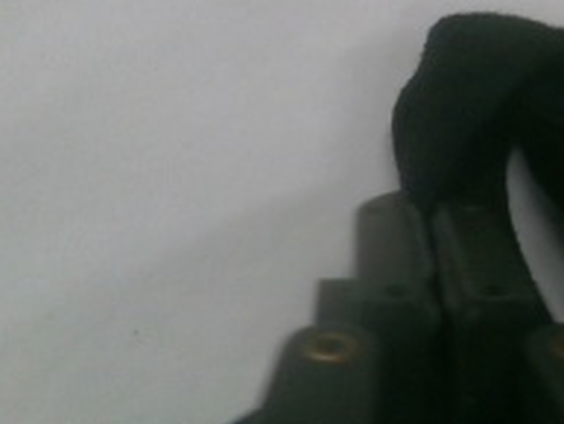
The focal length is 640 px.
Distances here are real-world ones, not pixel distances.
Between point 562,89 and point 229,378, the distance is 0.076 m.
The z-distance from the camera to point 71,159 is 0.120 m.
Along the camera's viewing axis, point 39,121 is 0.122 m out.
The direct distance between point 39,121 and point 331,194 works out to 0.055 m.
